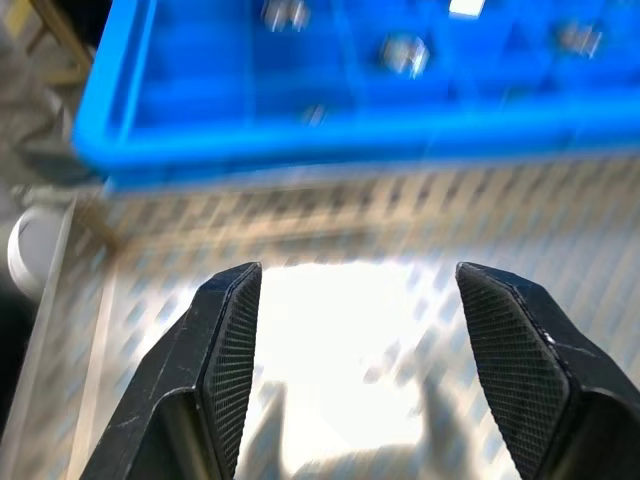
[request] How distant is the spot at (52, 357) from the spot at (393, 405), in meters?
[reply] Approx. 0.123 meters.
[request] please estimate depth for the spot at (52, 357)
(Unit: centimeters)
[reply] Approx. 13.9 centimeters.
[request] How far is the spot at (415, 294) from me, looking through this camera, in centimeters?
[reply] Approx. 16.5 centimeters.
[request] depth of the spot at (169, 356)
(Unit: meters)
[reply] Approx. 0.066 meters.
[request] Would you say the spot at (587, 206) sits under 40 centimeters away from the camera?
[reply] Yes.
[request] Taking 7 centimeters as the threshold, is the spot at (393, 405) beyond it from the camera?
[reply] Yes.
